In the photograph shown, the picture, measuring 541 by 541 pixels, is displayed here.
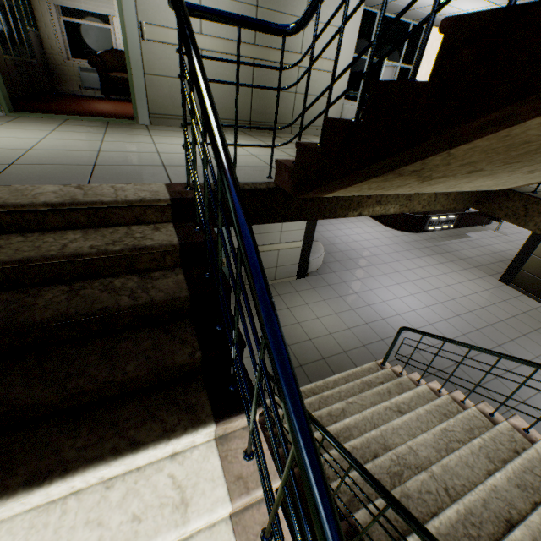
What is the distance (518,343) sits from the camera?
20.0 feet

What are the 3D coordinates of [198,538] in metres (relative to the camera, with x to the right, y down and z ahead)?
(-0.32, 1.17, 1.19)

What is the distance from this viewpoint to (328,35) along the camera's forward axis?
4473mm

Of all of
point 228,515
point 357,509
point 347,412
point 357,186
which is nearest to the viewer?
point 228,515

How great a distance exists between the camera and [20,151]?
2.18 metres

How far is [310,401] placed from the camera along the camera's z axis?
159 inches

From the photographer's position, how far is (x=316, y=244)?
7.75 meters

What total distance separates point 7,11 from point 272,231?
5916 millimetres

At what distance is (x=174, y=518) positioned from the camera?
3.61 ft

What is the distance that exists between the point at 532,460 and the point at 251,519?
10.0 feet

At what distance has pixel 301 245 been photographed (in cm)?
667

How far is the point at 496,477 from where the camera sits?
2477mm

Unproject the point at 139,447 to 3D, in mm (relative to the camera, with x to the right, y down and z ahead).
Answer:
(-553, 750, 1146)

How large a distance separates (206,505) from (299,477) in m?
2.05

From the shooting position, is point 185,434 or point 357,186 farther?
point 357,186

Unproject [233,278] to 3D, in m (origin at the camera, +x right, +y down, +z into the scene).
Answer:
(-0.15, 0.03, 1.12)

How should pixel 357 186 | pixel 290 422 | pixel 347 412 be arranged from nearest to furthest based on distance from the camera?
pixel 290 422, pixel 357 186, pixel 347 412

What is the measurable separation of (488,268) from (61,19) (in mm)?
13924

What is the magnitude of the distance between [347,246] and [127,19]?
7737 millimetres

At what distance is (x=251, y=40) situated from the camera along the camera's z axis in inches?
161

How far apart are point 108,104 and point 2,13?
1903 millimetres

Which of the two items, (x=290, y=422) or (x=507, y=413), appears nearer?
(x=290, y=422)

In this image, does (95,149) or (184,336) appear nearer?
(184,336)
